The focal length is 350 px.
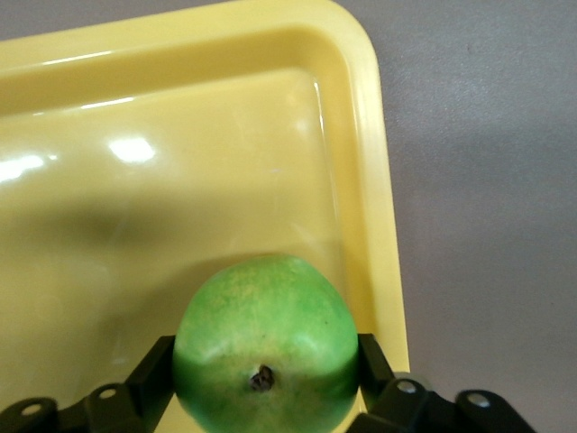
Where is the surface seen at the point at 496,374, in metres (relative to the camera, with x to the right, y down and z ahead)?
(0.124, 0.094, 0.208)

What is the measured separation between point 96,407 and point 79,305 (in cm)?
11.7

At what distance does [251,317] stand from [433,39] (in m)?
0.161

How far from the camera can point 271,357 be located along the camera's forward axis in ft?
0.401

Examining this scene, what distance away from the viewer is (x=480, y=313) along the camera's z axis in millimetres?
201

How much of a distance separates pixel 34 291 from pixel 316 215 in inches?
6.54

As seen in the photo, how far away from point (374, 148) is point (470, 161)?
0.217 ft

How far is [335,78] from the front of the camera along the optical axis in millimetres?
161

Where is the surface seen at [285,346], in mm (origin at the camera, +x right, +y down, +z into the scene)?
(-2, 45, 123)

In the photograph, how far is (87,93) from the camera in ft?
0.568

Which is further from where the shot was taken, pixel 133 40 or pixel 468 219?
pixel 468 219

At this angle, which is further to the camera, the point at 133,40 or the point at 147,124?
the point at 147,124

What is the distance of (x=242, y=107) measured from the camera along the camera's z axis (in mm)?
178

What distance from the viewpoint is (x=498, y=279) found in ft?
0.646

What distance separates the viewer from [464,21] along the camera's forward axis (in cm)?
17.4

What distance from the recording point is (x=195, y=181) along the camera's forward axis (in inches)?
7.29

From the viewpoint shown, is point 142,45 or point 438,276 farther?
point 438,276
